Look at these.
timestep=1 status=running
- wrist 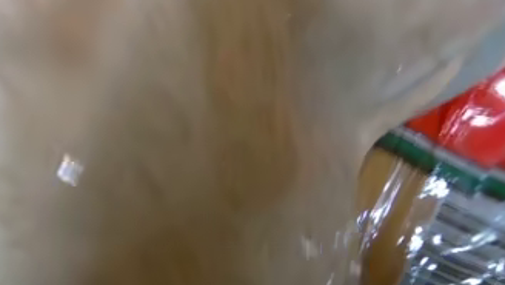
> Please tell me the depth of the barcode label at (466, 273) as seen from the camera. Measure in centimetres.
9.7
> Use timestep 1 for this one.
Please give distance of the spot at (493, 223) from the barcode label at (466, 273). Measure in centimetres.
1.1
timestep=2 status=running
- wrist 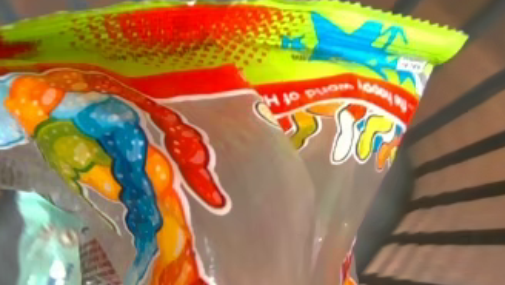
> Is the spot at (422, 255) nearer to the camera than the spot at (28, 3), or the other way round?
spot at (28, 3)
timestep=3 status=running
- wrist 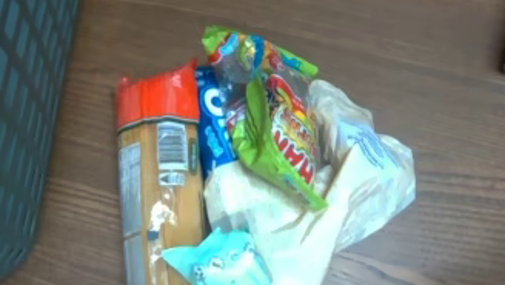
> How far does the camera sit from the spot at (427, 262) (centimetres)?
46.7
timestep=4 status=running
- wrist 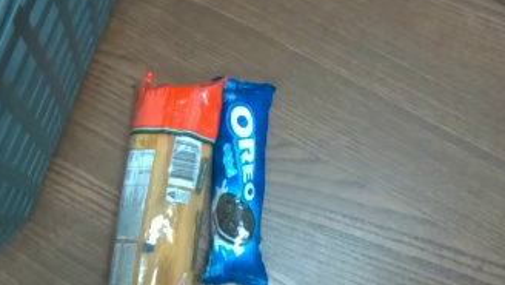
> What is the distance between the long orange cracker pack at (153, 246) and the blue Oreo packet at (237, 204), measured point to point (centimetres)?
8.3
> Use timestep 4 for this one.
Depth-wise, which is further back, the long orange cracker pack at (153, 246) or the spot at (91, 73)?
spot at (91, 73)
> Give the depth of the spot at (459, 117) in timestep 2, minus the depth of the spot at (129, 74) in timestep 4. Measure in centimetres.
-19.6
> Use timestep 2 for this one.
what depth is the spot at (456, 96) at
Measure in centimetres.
29.6
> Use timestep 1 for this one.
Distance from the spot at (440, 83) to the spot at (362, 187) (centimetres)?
2.4
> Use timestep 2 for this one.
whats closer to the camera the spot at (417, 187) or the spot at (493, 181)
spot at (493, 181)
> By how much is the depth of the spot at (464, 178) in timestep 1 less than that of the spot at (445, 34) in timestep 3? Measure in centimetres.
46.0
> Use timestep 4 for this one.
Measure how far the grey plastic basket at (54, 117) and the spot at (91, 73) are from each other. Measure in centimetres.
11.5
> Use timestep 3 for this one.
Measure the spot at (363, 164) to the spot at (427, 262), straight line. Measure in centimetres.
11.9
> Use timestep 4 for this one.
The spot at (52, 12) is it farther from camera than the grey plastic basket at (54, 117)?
Nope.
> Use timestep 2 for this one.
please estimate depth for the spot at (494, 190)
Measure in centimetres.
26.8
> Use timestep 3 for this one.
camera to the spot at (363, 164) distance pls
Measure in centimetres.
43.7
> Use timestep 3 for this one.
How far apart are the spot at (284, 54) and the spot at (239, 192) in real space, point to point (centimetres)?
13.7
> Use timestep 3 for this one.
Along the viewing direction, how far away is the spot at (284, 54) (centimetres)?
47.9
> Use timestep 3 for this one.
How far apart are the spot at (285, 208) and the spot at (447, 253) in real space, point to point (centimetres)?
16.7
